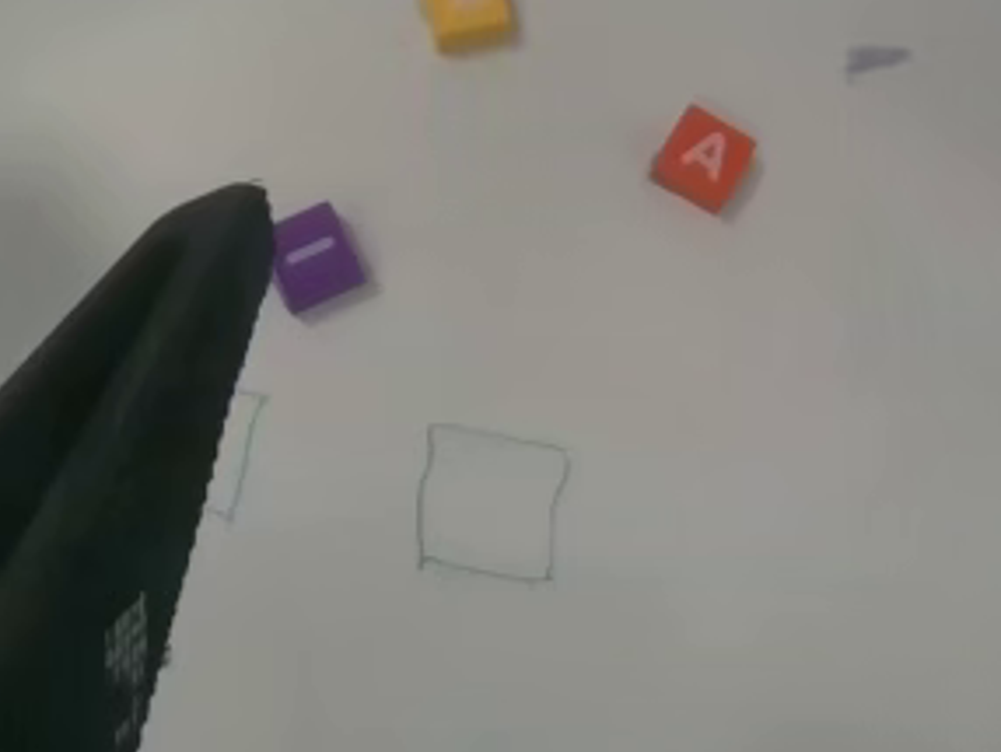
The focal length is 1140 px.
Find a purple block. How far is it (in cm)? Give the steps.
Location: (316, 264)
Edges: (291, 217), (332, 298)
Apparent span = sqrt((332 - 291)^2 + (298 - 217)^2) = 91 px
True span ≈ 3.2 cm
Distance = focal length * true span / apparent span = 1140 * 3.2 / 91 = 40.1 cm
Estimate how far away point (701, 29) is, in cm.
46.0
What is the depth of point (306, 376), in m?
0.41
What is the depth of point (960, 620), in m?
0.41
